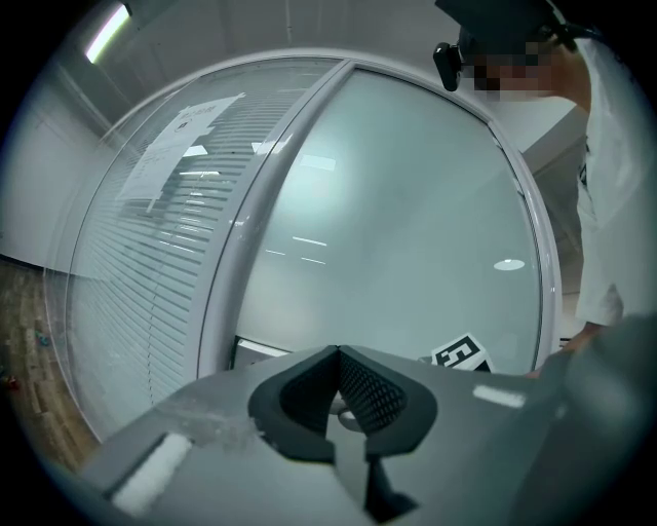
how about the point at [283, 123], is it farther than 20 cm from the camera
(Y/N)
Y
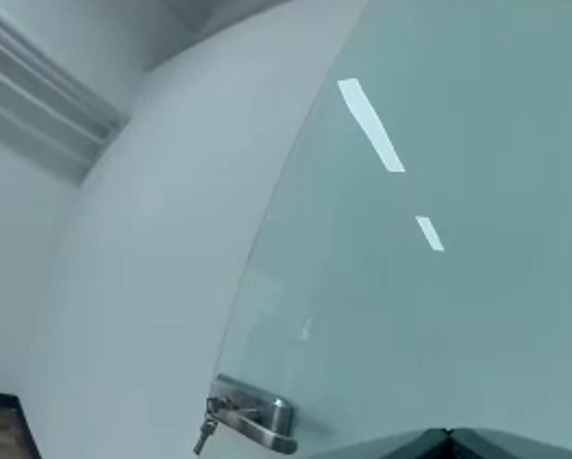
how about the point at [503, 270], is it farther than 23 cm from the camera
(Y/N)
Y
